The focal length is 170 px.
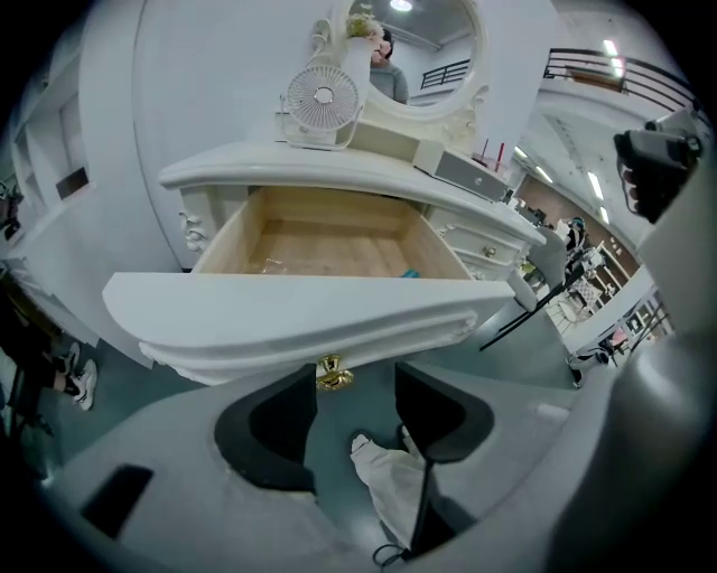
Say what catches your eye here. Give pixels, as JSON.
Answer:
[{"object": "gold knob", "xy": [333, 375]}]

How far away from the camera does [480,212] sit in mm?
292

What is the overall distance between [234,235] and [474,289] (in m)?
0.285

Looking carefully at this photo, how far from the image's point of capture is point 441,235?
1.144 feet

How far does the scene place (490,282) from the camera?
153 mm

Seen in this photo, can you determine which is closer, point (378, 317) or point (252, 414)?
point (252, 414)

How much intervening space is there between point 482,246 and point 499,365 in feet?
3.486

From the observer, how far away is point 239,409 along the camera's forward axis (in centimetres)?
4.3

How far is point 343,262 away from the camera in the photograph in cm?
28.6

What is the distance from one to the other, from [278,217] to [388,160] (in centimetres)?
31.1

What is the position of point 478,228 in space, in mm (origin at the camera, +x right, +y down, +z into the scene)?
(279, -129, 336)

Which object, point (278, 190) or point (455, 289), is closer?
point (455, 289)

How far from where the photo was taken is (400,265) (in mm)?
315

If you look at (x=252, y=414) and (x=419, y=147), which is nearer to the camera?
(x=252, y=414)

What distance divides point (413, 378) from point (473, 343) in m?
1.224

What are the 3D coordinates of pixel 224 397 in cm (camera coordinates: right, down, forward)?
(-5.2, 4.4, 4.8)

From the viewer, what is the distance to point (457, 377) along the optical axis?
6.2 cm

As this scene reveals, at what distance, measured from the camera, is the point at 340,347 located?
11.3cm
